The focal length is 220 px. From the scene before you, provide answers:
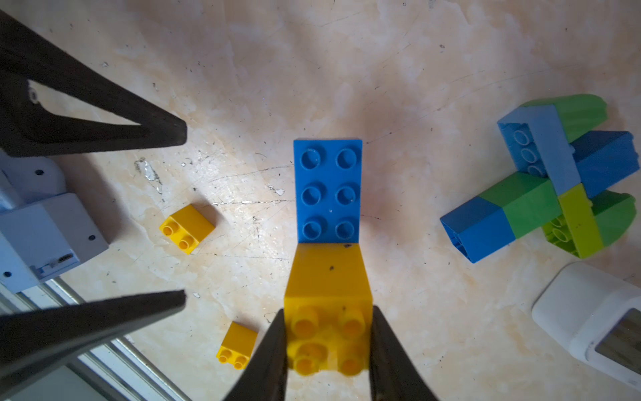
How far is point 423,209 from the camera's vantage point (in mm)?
212

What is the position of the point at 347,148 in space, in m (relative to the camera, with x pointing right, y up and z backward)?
(0.011, 0.020, -0.099)

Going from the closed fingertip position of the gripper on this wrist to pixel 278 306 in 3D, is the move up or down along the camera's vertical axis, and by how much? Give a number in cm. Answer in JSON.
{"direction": "down", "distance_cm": 5.9}

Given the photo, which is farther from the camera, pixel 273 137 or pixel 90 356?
pixel 90 356

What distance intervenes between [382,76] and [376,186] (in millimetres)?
86

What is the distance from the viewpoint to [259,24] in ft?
0.567

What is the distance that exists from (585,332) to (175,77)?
40.0 centimetres

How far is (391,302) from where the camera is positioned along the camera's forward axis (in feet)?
0.785

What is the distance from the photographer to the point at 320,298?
0.259ft

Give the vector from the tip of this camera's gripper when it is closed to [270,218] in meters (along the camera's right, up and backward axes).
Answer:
(-0.050, 0.031, -0.120)

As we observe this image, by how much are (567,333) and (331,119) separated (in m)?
0.277

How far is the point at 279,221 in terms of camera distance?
215mm

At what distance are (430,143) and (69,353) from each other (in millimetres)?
234

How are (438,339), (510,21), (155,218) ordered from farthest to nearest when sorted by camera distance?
(438,339)
(155,218)
(510,21)

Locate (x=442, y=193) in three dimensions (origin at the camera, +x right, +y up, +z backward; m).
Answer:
(0.110, 0.003, -0.207)

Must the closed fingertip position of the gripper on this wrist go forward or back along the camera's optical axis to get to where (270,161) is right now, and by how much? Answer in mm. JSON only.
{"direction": "forward", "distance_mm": 105}

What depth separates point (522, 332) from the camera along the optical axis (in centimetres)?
24.9

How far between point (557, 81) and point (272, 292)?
12.16 inches

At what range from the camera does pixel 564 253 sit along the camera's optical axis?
22.3 centimetres

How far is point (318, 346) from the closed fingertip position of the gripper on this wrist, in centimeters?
1.3

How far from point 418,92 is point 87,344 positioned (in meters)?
0.229

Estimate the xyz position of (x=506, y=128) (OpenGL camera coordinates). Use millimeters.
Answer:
(154, 54, -188)

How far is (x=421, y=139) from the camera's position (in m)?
0.195

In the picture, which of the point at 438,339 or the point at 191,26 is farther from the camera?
the point at 438,339

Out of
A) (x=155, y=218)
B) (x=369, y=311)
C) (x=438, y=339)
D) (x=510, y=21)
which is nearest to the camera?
(x=369, y=311)

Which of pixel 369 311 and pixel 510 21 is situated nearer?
pixel 369 311

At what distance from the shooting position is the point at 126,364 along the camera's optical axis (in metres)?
0.264
